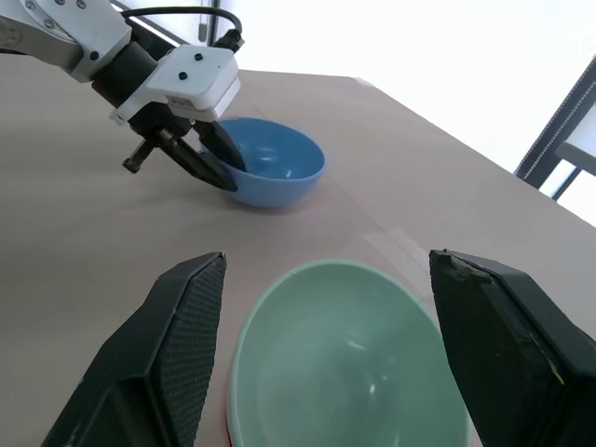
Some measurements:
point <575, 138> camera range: 785mm
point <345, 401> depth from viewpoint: 219mm
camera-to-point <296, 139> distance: 416mm
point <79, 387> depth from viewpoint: 57mm
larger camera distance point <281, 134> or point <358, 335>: point <281, 134>
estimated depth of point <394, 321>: 224mm
